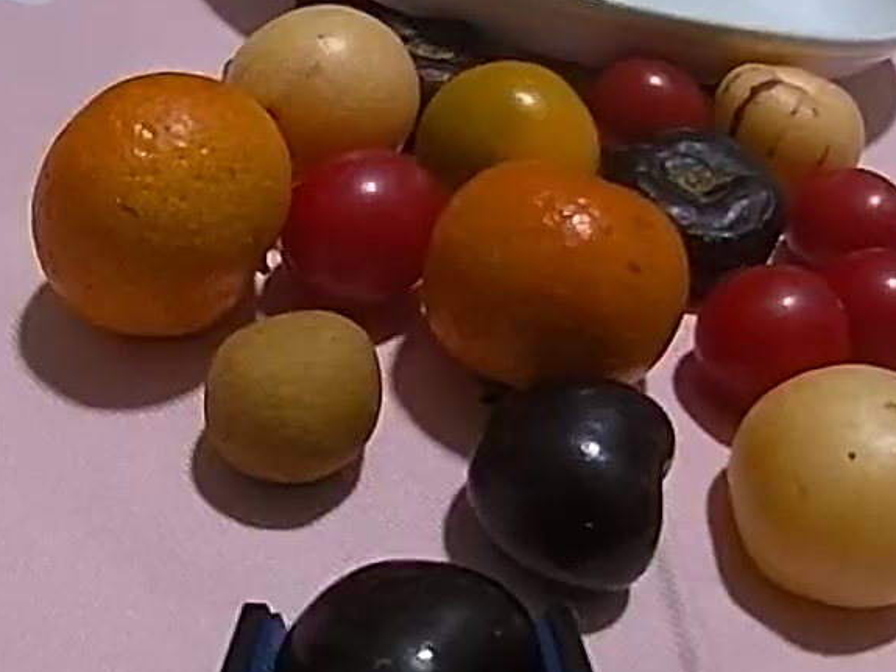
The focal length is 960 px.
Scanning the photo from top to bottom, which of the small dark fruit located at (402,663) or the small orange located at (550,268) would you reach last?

the small dark fruit

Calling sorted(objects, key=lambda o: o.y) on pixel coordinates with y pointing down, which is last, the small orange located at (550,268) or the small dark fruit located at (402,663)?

the small dark fruit

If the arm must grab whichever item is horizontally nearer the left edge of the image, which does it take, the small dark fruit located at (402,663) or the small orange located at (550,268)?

the small dark fruit

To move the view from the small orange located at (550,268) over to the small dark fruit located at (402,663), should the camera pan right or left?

left

